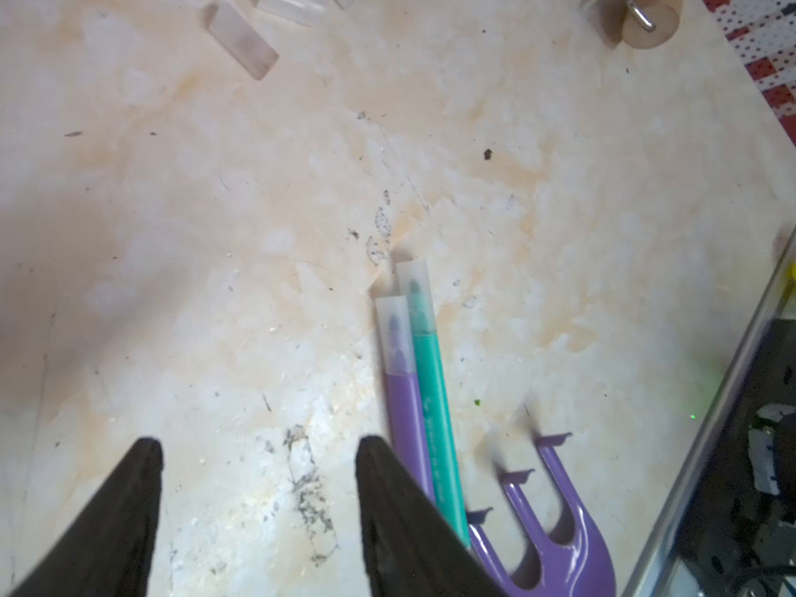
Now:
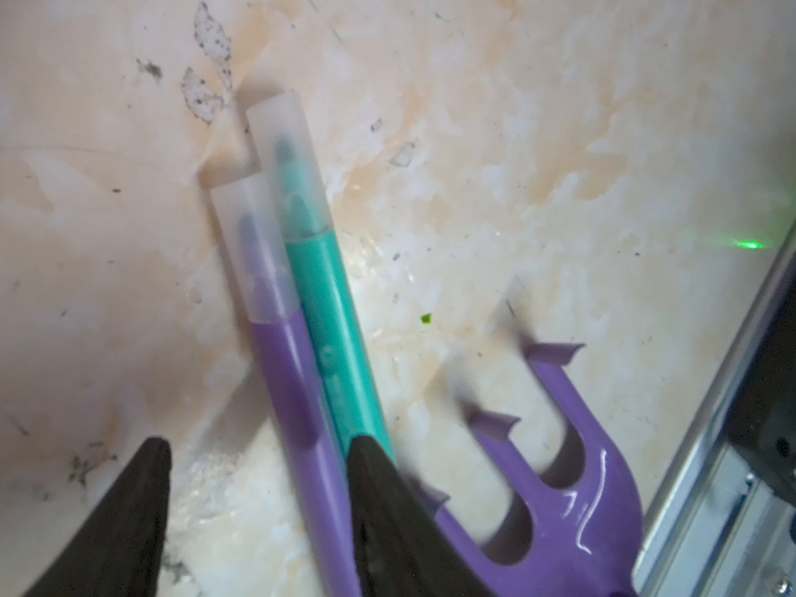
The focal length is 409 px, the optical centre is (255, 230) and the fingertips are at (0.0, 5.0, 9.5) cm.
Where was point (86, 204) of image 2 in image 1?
[316, 293]
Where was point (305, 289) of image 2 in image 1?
[419, 361]
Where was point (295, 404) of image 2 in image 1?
[410, 428]
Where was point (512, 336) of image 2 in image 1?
[527, 430]
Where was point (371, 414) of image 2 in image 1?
[451, 450]
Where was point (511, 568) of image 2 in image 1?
[526, 591]
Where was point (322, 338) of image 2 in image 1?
[426, 392]
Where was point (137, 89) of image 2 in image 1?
[347, 242]
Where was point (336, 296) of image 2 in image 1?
[436, 369]
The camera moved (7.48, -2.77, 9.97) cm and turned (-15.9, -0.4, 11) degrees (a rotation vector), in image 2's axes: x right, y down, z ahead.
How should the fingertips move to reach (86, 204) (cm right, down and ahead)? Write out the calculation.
Same point in image 1: (316, 293)
Lens distortion: small
Corrected for the turn = (316, 293) rotated by (15.9, 0.4, -11) degrees = (319, 166)
Disparity in x = 319 - 86 = 233 px
Pixels from centre = 319 - 255 = 64 px
Depth = (focal length × move right - pixels from centre × move ahead) / disparity = (409 × 7.48 - 64 × 9.97) / 233 = (3059.32 - 638.08) / 233 = 2421.24 / 233 = 10.4 cm
Right of the camera = (x - centre x) × depth / focal length = (86 - 255) × 10.4 / 409 = -4.3 cm
Down from the camera = (y - centre y) × depth / focal length = (204 - 230) × 10.4 / 409 = -0.7 cm
From the fingertips = (right, down, depth) - fingertips = (-4.3, -0.7, 10.4) - (0.0, 5.0, 9.5) = (-4.3, -5.7, 0.9) cm
Between the fingers? no
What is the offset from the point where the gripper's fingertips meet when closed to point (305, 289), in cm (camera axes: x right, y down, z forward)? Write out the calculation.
Same point in image 1: (419, 361)
Lens distortion: small
Corrected for the turn = (419, 361) rotated by (15.9, 0.4, -11) degrees = (427, 212)
Disparity in x = 427 - 305 = 122 px
Pixels from centre = 427 - 255 = 172 px
Depth = (focal length × move right - pixels from centre × move ahead) / disparity = (409 × 7.48 - 172 × 9.97) / 122 = (3059.32 - 1714.84) / 122 = 1344.48 / 122 = 11.0 cm
Right of the camera = (x - centre x) × depth / focal length = (305 - 255) × 11.0 / 409 = 1.3 cm
Down from the camera = (y - centre y) × depth / focal length = (289 - 230) × 11.0 / 409 = 1.6 cm
From the fingertips = (right, down, depth) - fingertips = (1.3, 1.6, 11.0) - (0.0, 5.0, 9.5) = (1.3, -3.4, 1.5) cm
Between the fingers? no
